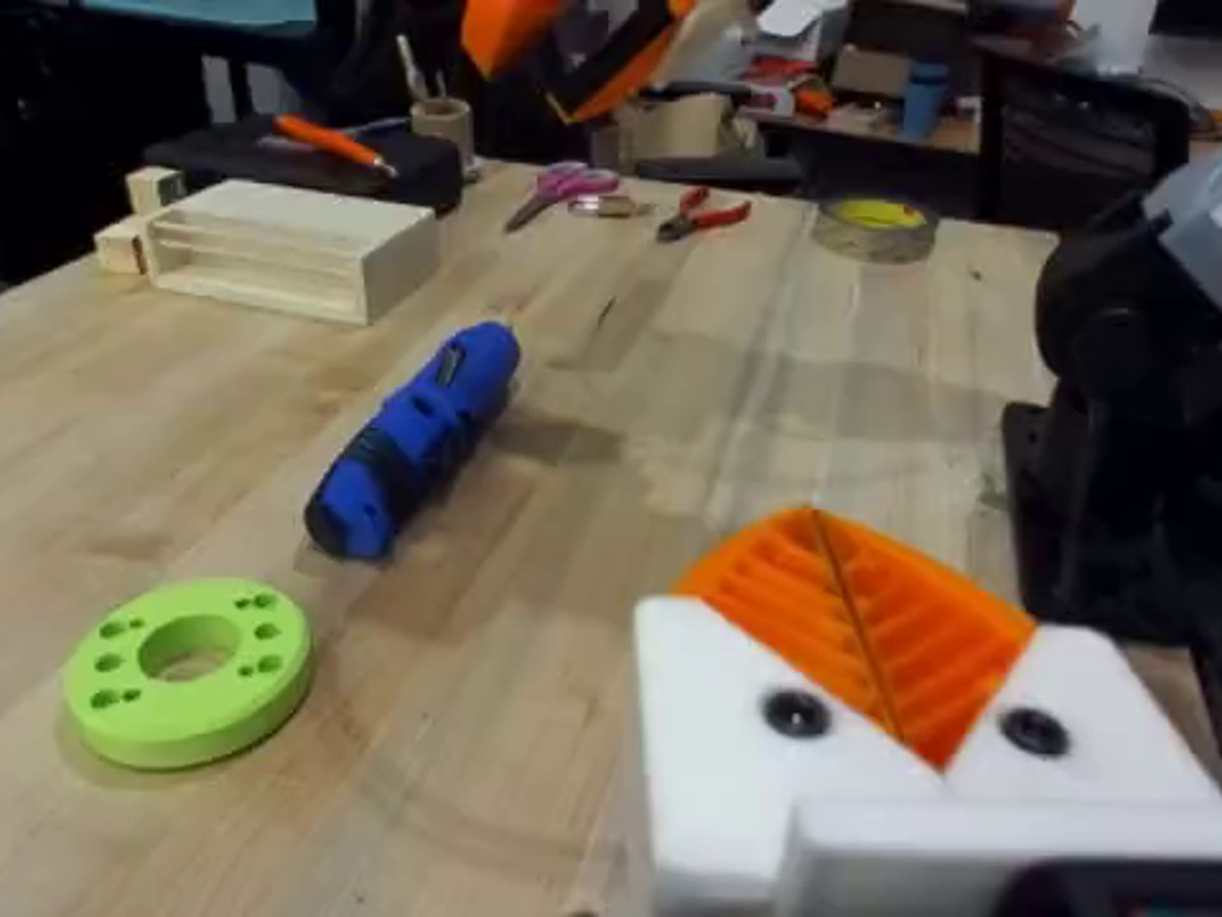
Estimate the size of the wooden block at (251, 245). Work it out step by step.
Actual size: about 21.0 cm
Edges: (147, 231), (434, 272)
Size in the image = sqrt((434 - 147)^2 + (272 - 231)^2) = 290 px
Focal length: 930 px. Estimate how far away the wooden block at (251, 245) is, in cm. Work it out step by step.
Depth = focal length * actual size / size in the image = 930 * 21.0 / 290 = 67.3 cm
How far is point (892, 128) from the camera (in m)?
1.810
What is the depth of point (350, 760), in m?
0.342
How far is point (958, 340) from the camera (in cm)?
66.9
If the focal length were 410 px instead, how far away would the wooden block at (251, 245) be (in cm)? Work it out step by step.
Depth = focal length * actual size / size in the image = 410 * 21.0 / 290 = 29.7 cm
